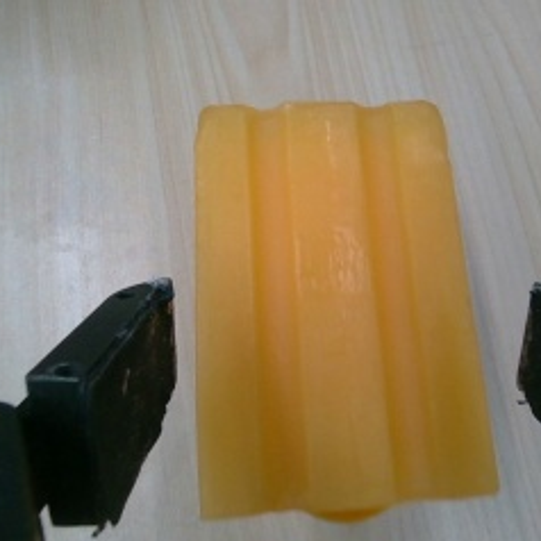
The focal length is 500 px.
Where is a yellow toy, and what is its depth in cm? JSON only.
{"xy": [335, 308], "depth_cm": 12.4}
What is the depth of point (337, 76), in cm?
24.4
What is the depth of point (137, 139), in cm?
23.1
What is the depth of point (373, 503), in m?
0.114
